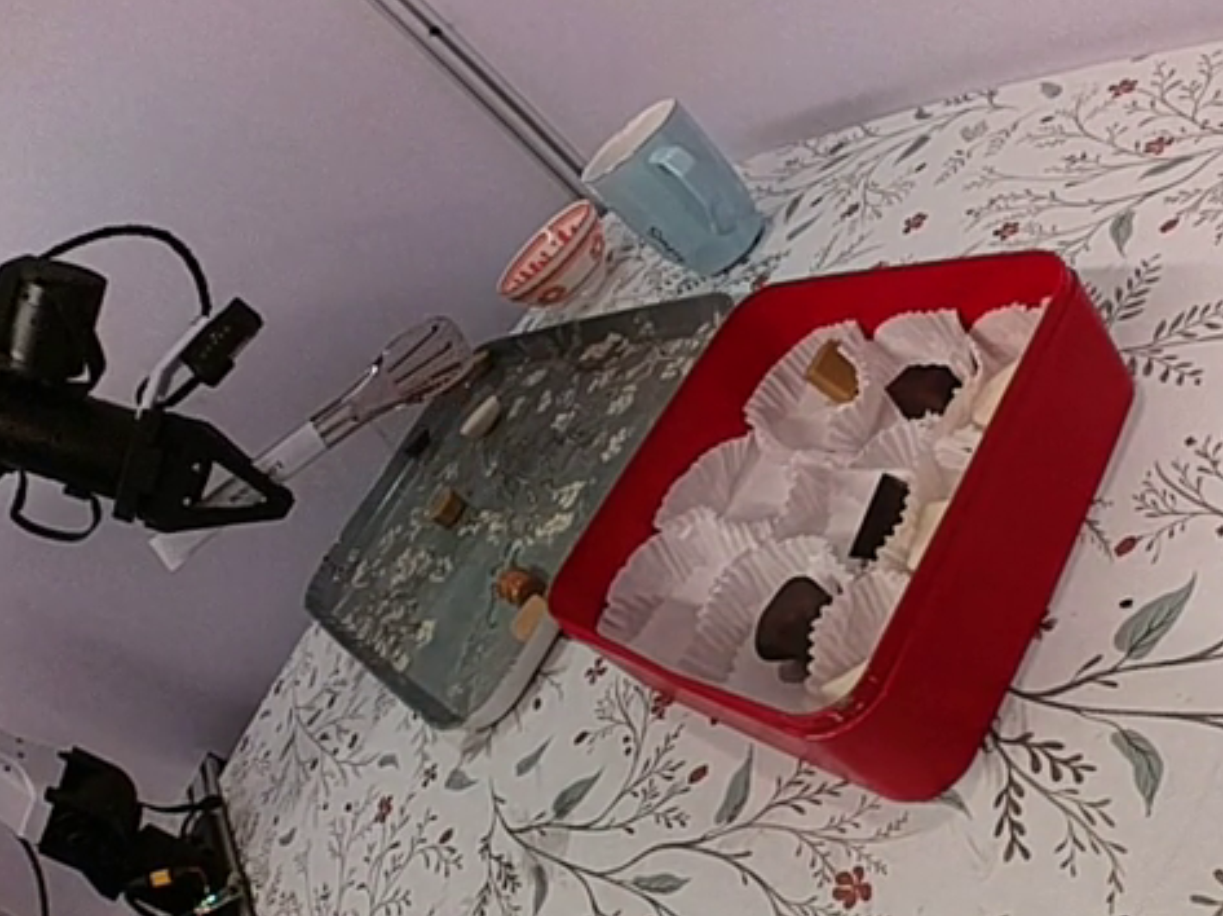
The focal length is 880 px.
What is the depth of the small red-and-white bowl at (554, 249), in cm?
75.2
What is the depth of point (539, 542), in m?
0.52
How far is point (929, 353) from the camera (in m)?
0.34
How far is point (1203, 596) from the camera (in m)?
0.23
